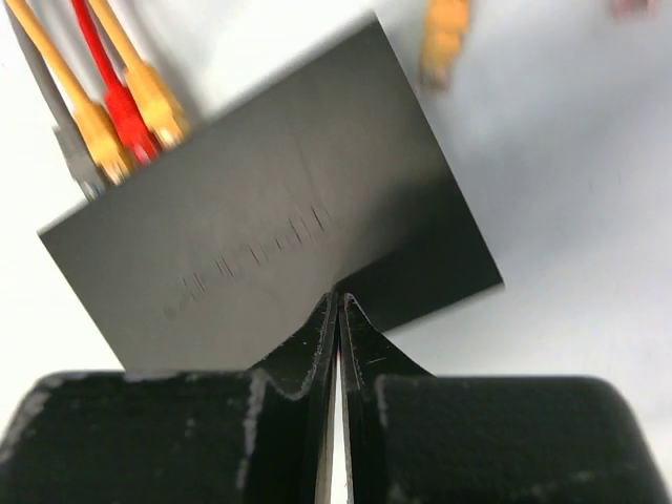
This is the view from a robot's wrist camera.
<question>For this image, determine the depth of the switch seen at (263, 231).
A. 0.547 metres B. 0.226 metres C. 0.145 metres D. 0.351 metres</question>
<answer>C.</answer>
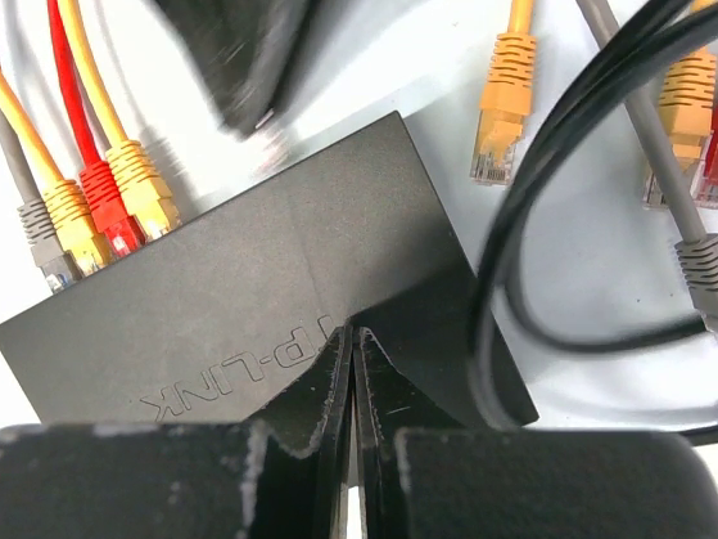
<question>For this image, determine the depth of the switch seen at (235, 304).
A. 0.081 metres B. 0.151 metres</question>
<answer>B.</answer>
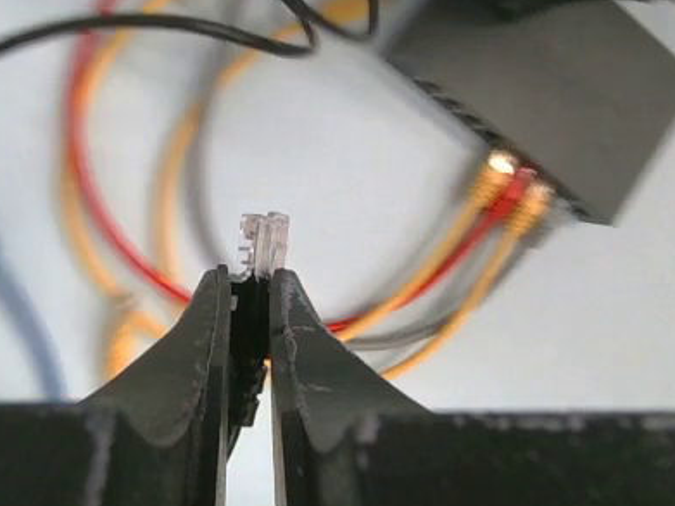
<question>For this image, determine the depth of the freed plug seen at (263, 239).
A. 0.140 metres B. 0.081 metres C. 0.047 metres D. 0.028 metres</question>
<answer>A.</answer>
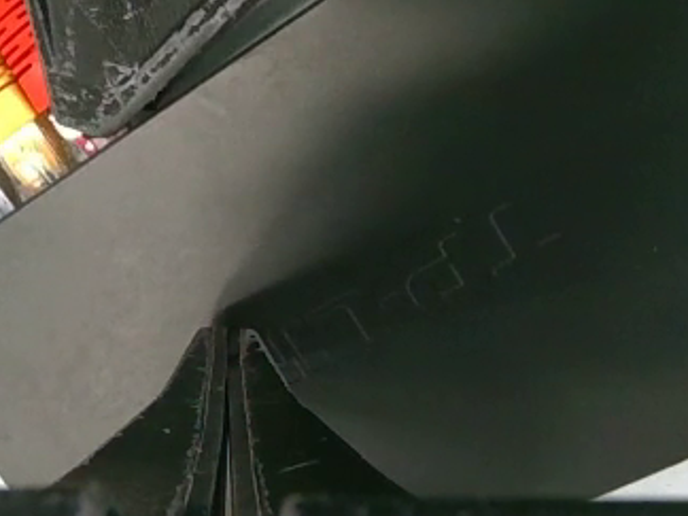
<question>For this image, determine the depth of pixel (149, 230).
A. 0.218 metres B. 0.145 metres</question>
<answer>B.</answer>
